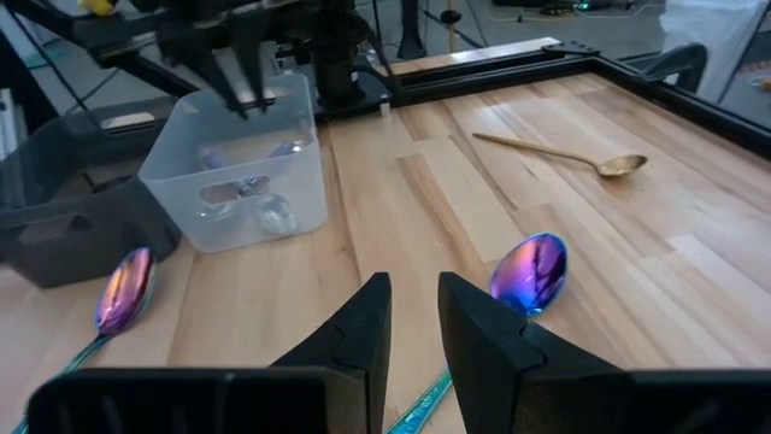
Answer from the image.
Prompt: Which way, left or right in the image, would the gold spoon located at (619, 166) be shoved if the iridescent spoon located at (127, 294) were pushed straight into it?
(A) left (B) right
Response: B

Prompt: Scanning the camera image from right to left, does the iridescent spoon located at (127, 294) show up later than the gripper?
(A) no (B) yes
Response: B

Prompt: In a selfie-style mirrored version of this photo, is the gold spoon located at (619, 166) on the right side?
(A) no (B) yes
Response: A

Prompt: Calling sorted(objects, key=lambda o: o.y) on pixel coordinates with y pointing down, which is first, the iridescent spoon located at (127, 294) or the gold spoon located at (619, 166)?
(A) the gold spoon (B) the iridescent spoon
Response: A

